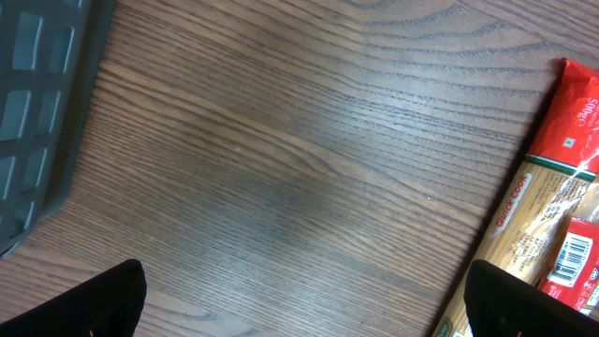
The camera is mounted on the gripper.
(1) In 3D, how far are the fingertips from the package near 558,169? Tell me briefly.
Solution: From the fingertips, the distance to the package near 558,169 comes to 20 cm.
